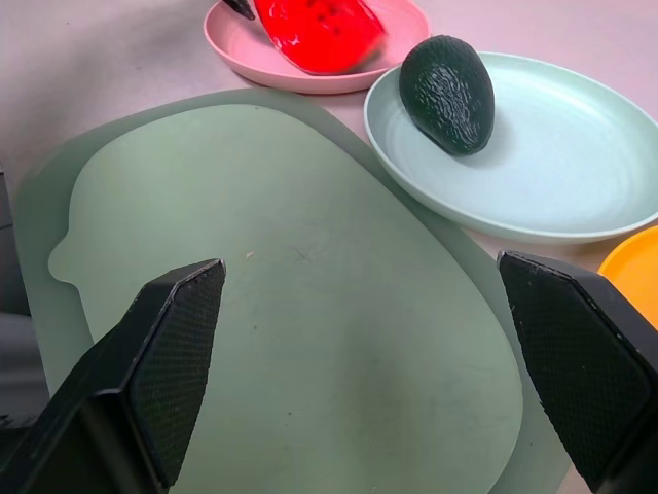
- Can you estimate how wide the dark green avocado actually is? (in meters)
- 0.056 meters
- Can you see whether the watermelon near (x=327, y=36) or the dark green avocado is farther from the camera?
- the watermelon
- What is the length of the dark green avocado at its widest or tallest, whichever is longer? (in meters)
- 0.083 meters
